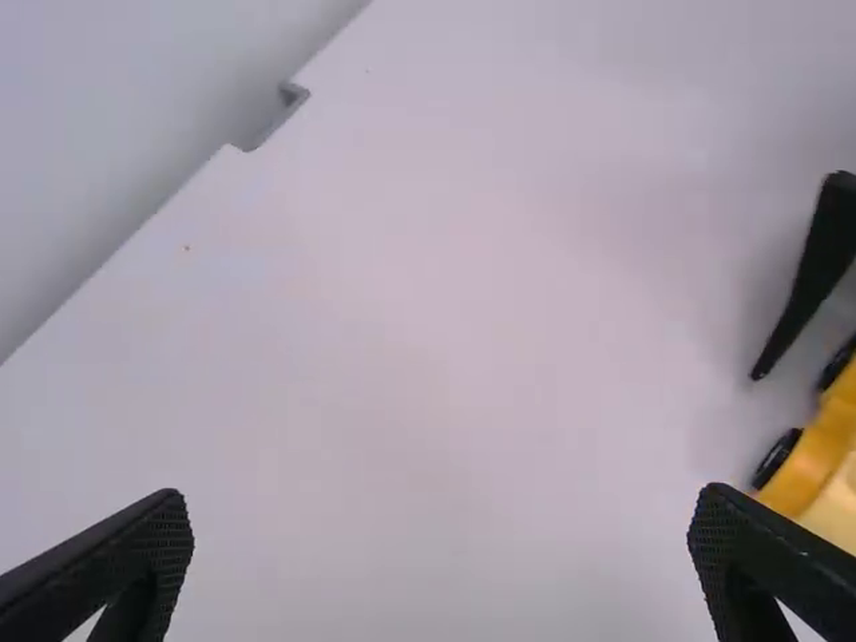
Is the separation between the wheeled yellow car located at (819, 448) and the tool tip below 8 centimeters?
No
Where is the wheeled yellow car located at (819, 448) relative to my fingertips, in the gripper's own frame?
Right 12.6 centimeters; down 4.0 centimeters; forward 6.6 centimeters
